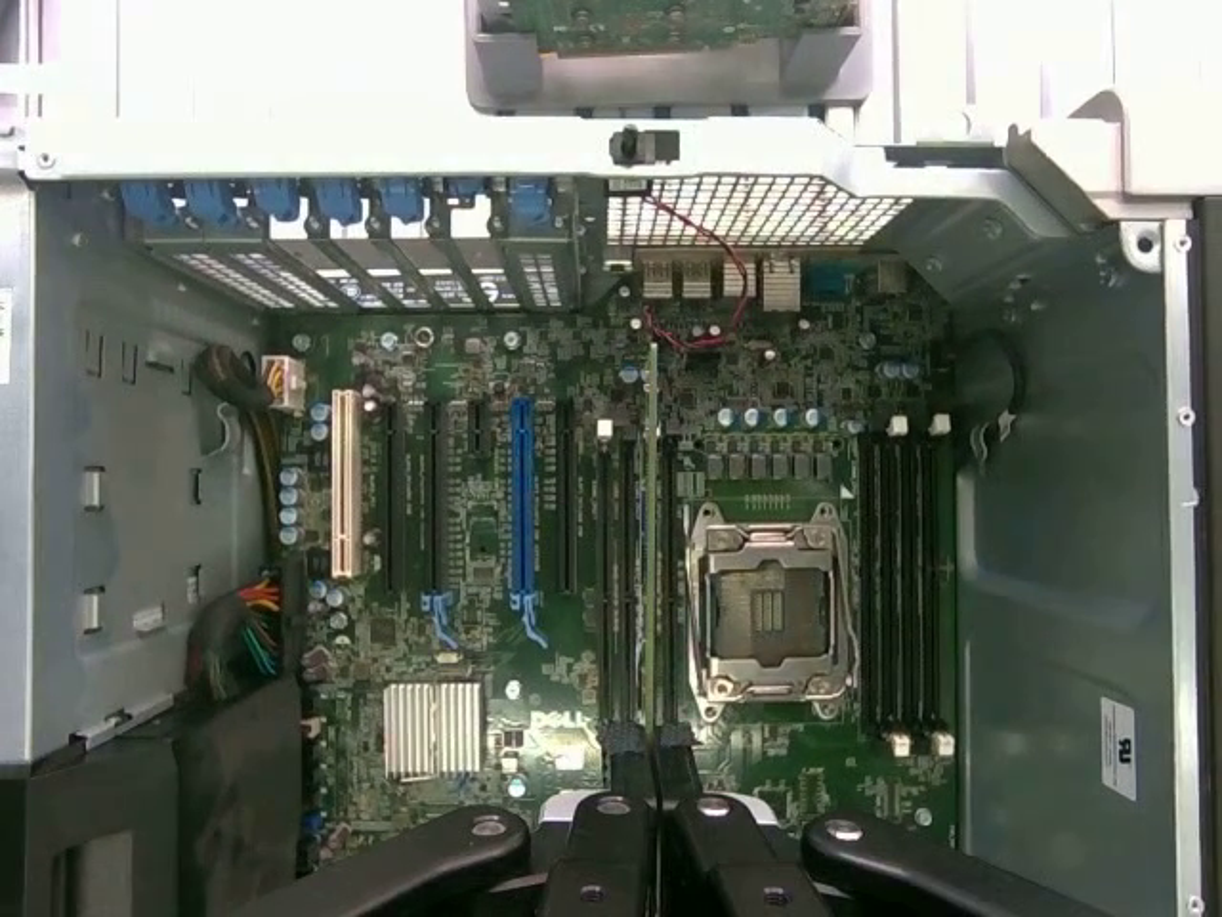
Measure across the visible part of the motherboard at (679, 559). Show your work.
Actual size ≈ 30.8 cm
Opposite edges: (311, 574), (954, 549)
Size in pixels = √((954 − 311)² + (574 − 549)²) = 643 px
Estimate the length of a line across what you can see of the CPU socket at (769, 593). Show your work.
Actual size ≈ 8.3 cm
Opposite edges: (766, 524), (776, 700)
Size in pixels = √((776 − 766)² + (700 − 524)²) = 176 px
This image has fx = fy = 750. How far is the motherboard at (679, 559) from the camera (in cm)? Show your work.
Depth = focal length × actual size / size in pixels = 750 × 30.8 / 643 = 35.9 cm
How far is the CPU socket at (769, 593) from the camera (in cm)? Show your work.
Depth = focal length × actual size / size in pixels = 750 × 8.3 / 176 = 35.4 cm
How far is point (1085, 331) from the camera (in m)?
0.259
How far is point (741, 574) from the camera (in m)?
0.357
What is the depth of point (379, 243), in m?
0.260
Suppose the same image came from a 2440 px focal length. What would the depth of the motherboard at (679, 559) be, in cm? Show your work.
Depth = focal length × actual size / size in pixels = 2440 × 30.8 / 643 = 116.9 cm
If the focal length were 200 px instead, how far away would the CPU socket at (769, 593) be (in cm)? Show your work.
Depth = focal length × actual size / size in pixels = 200 × 8.3 / 176 = 9.4 cm
